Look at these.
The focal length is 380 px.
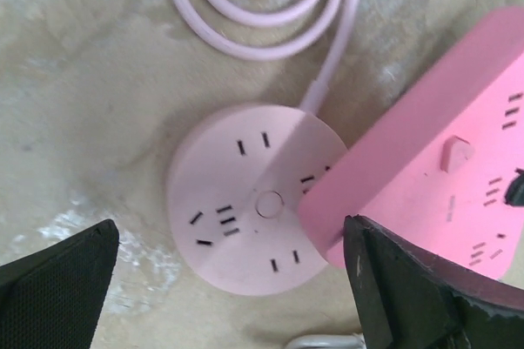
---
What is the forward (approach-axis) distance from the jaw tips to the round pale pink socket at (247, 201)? 27 millimeters.
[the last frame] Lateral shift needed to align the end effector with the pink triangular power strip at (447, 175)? 89 millimeters right.
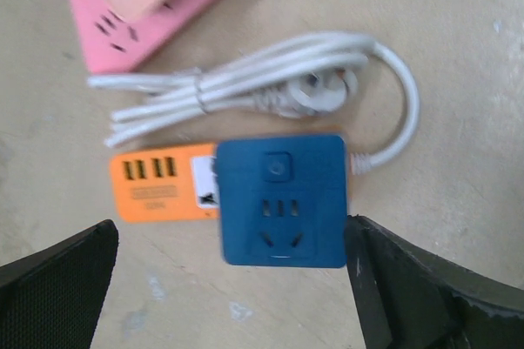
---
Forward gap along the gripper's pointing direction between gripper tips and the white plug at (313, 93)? 87 millimeters.
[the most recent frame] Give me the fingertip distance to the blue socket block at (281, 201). 27 millimeters.
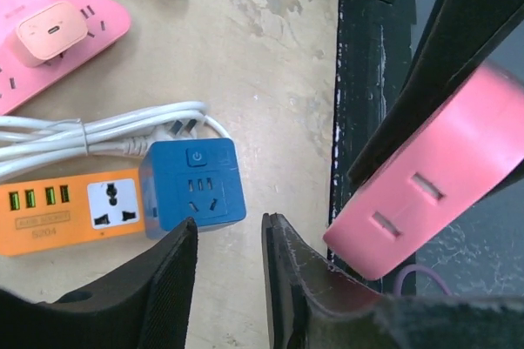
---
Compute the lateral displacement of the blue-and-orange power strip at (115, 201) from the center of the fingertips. 97 millimeters left.
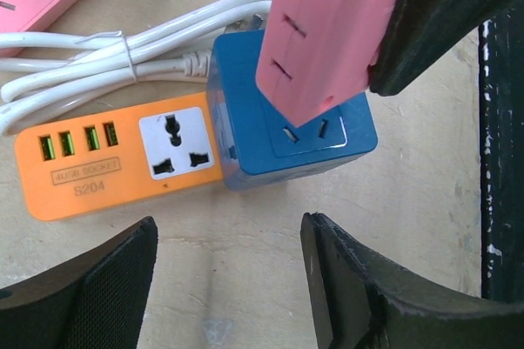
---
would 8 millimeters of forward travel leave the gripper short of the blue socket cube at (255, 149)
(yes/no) Yes.
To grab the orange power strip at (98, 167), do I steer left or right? Left.
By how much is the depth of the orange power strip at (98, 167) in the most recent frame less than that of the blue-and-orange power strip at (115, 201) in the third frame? 89 millimeters.
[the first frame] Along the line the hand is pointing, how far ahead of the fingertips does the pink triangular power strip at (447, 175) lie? 18 millimeters.
